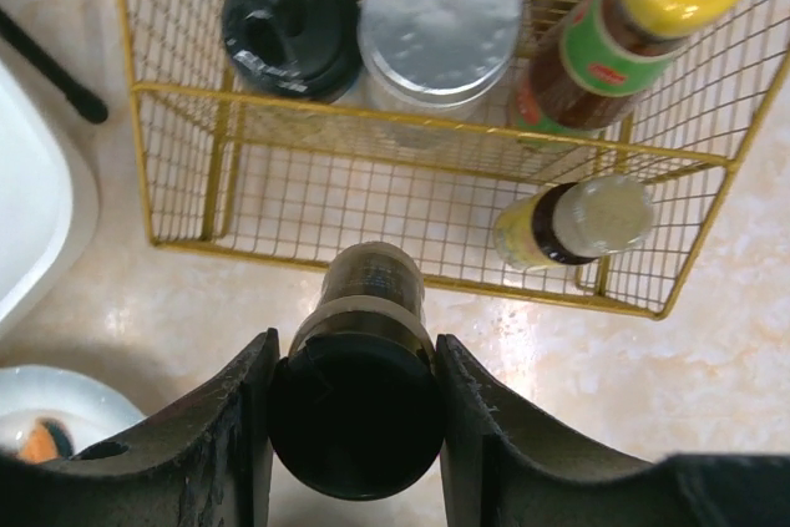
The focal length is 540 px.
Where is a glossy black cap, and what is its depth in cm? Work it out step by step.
Position in the image: (353, 395)
Edge pixels: (356, 333), (356, 500)
Span in the image = 500 - 333 = 167 px
Real span ~ 4.0 cm
Depth = focal length * real span / span in the image = 540 * 4.0 / 167 = 12.9 cm
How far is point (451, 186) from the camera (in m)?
0.375
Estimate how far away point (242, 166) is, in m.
0.380
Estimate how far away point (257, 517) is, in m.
0.110
